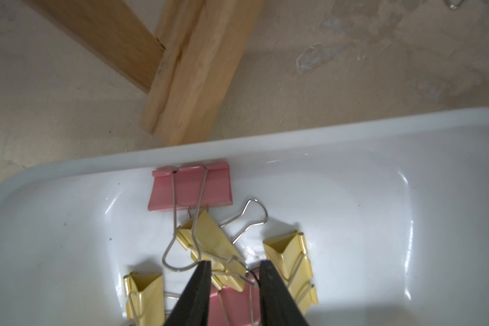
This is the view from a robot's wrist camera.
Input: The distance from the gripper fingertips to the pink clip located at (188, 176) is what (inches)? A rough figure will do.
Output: approx. 2 inches
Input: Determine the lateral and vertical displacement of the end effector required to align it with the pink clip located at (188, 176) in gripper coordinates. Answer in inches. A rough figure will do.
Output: left by 1 inch, up by 1 inch
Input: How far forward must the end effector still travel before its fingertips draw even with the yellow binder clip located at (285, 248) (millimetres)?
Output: approx. 22 millimetres
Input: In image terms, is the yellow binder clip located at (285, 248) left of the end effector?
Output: nope
